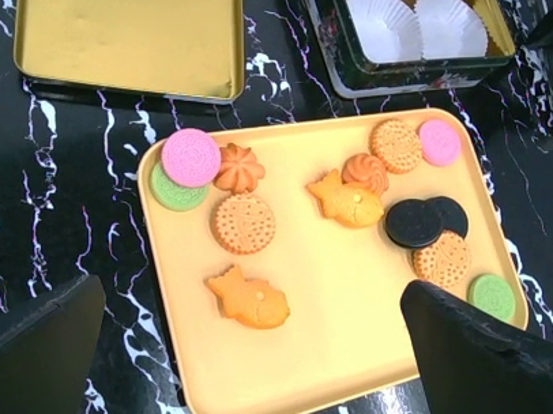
Input: If a left-to-right scan line sweeps across the photo, does it pass the gripper before or after the pink disc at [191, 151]? Answer in JSON.
Output: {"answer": "after"}
Input: Suppose someone nudged the pink disc closer to the gripper. In the camera's view, would it shift left or right? Answer in JSON.
Output: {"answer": "right"}
